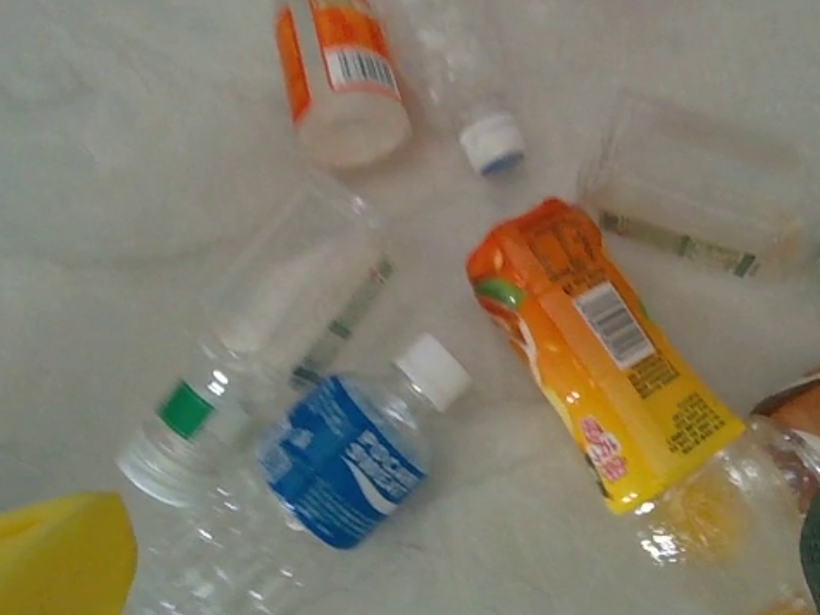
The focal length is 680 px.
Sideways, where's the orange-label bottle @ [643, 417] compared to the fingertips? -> Right: 6.8 centimeters.
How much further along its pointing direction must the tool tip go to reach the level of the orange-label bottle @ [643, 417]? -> 13.6 centimeters.
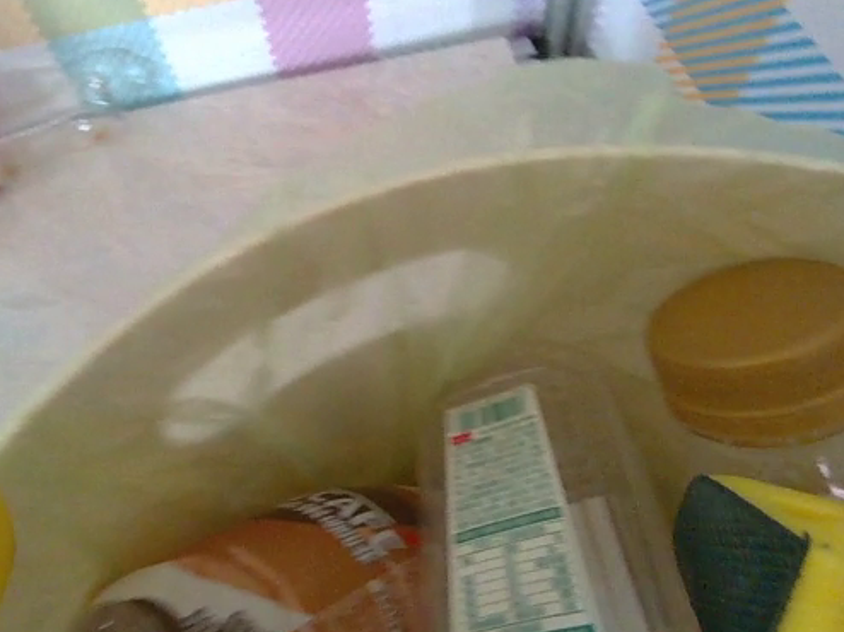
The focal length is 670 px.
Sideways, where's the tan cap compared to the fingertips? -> Right: 7.9 centimeters.
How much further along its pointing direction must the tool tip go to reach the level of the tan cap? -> 3.6 centimeters.
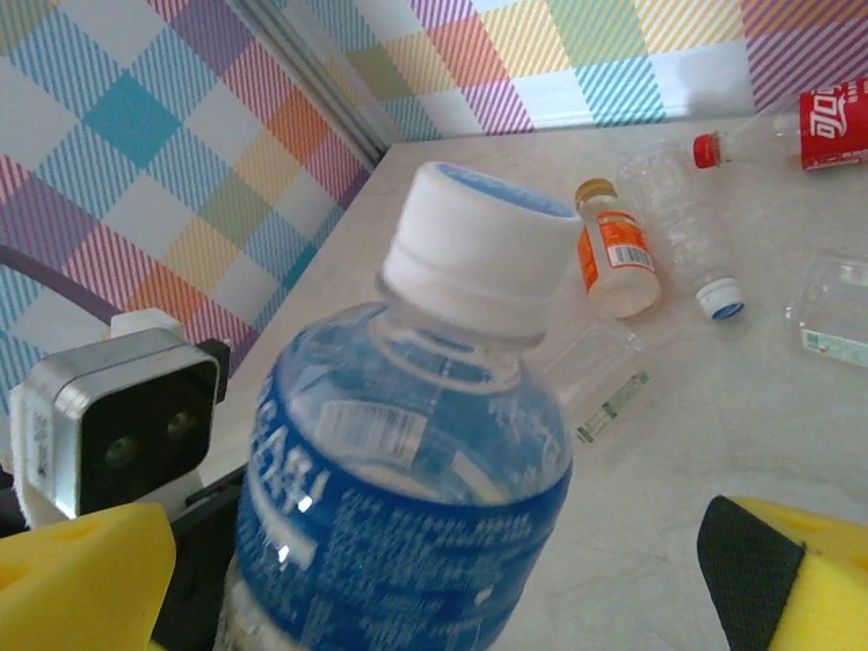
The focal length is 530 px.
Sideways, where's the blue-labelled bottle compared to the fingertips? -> Left: 0.8 centimeters.
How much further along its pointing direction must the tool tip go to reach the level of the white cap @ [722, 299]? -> 30.6 centimeters.
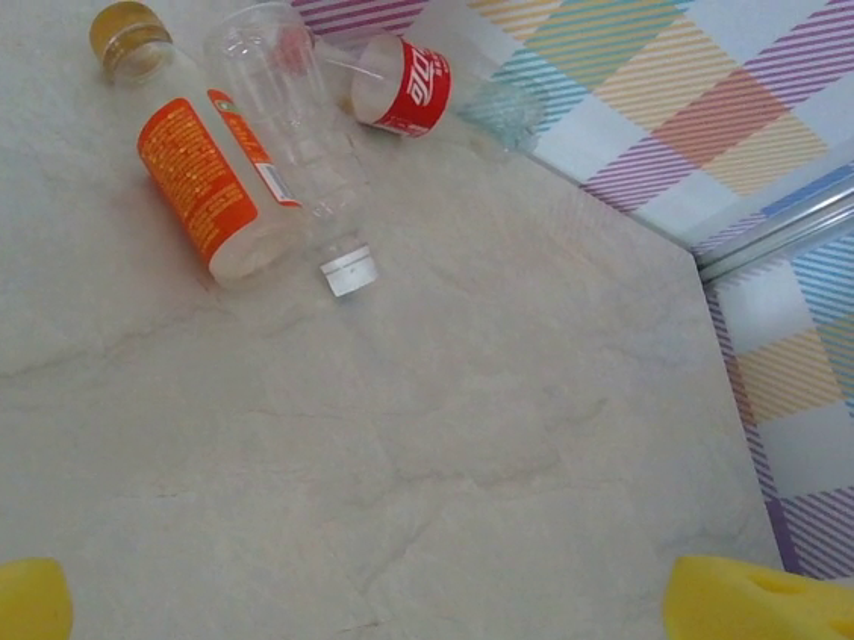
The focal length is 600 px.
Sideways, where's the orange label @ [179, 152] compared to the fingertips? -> Left: 8.9 centimeters.
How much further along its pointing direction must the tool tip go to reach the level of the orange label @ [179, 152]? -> 23.7 centimeters.
